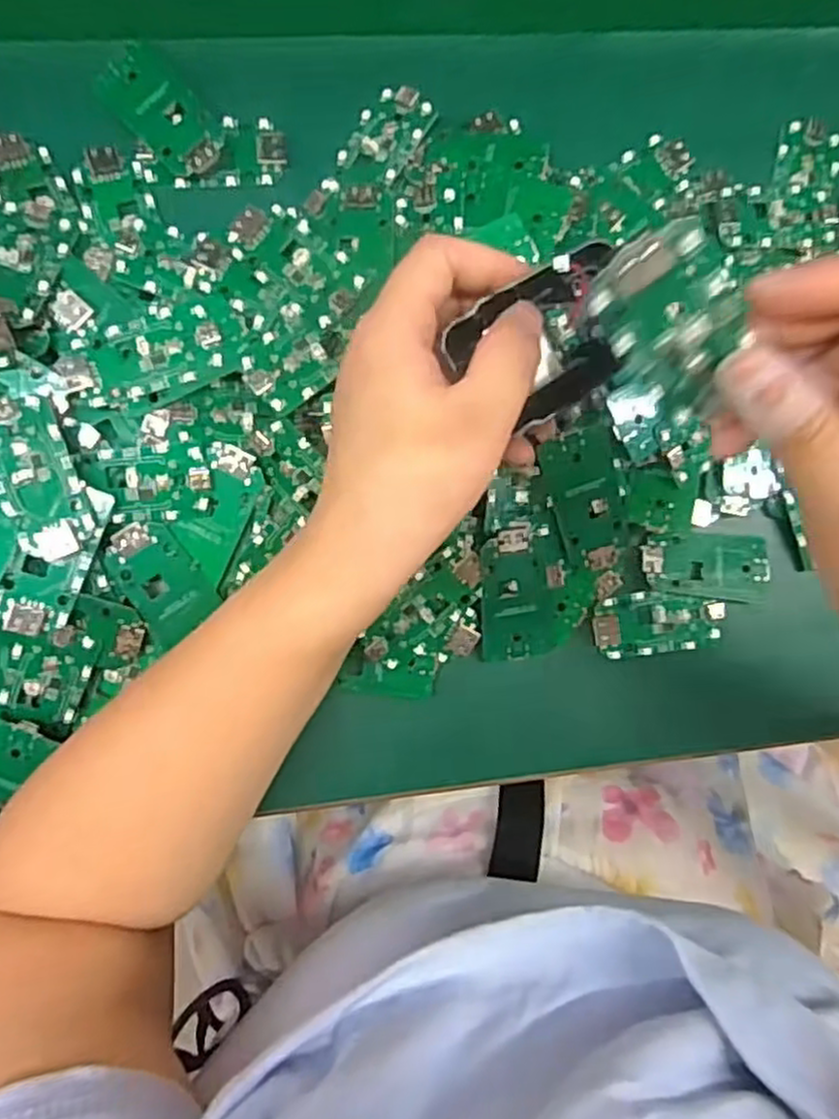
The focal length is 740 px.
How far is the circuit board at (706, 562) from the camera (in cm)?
35.1
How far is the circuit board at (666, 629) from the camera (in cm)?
35.2
